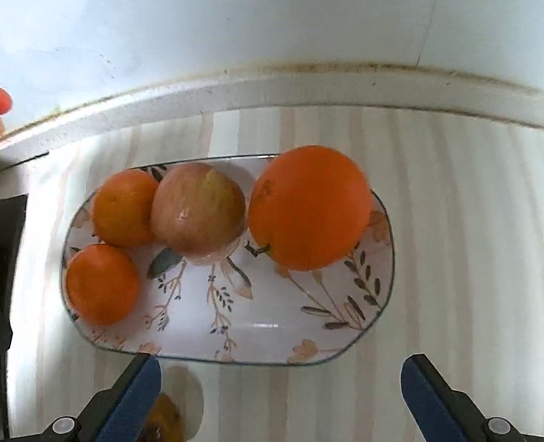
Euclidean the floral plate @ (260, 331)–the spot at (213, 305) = 1.7 inches.
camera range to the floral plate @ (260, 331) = 8.9 inches.
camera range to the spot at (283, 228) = 7.4 inches.
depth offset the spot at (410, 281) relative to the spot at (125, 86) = -2.1 inches.
